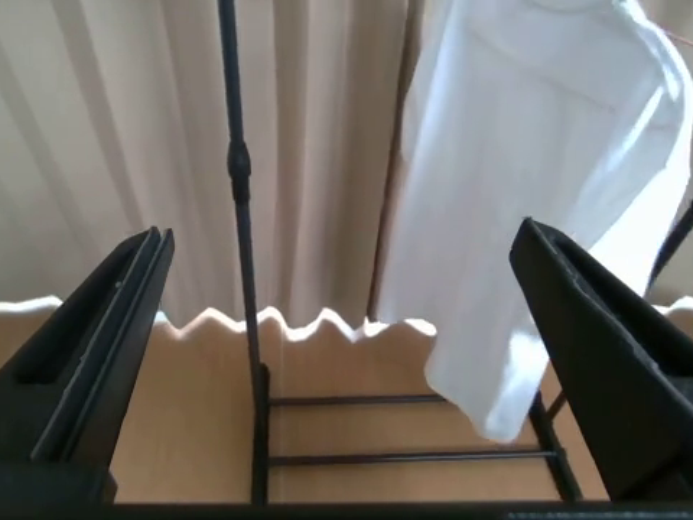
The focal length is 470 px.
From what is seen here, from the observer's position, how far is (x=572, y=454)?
126.6cm

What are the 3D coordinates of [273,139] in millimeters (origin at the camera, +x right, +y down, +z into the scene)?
(-164, -272, 1047)

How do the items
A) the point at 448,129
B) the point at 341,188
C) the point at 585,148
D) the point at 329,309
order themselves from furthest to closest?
the point at 329,309, the point at 341,188, the point at 448,129, the point at 585,148

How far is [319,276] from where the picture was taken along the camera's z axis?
1346 millimetres

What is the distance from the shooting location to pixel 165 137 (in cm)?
101.6

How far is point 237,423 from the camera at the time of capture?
123.9 cm

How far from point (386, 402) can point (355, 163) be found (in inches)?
25.94

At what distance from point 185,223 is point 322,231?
35.5cm

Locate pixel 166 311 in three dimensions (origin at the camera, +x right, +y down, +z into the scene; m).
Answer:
(-0.549, 0.155, 1.400)

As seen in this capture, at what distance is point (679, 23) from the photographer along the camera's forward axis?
3.244ft

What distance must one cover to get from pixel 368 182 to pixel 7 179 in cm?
87.2

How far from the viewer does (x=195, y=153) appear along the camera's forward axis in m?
1.05

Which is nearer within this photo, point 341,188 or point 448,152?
point 448,152

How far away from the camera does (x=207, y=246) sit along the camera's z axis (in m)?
1.24

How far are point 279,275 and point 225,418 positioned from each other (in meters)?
0.42

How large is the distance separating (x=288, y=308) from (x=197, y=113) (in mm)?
648

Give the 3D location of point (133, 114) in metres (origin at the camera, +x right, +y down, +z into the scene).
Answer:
(-0.455, -0.312, 0.971)

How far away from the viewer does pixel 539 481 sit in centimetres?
120.7

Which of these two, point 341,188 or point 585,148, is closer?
point 585,148

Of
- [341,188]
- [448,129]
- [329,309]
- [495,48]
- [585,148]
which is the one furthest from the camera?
[329,309]

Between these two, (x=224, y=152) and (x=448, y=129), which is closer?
(x=448, y=129)

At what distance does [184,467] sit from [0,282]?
2.596ft

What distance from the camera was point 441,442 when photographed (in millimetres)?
1255
